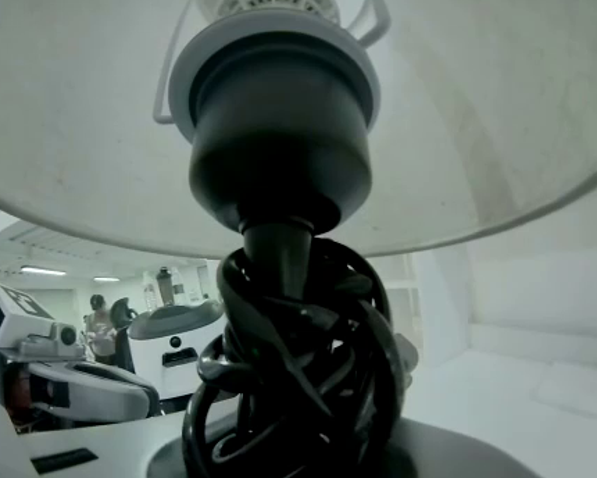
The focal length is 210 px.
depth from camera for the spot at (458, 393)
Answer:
13.2 inches.
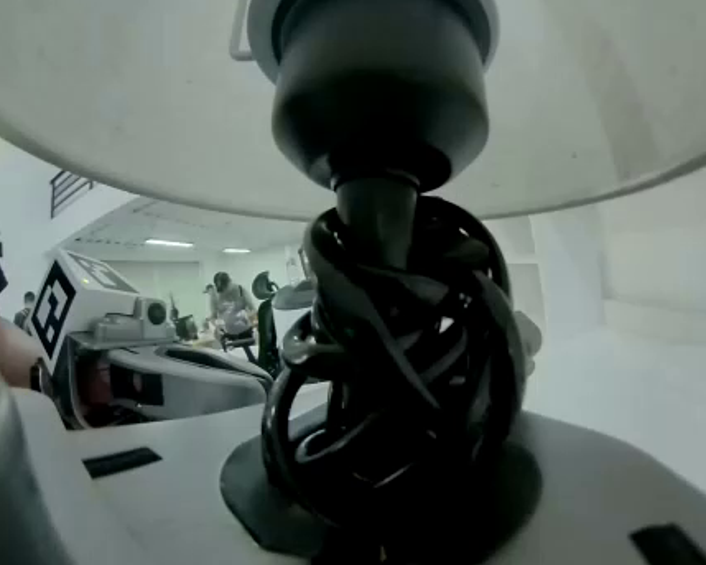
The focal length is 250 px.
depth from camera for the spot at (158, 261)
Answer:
126.4 inches.
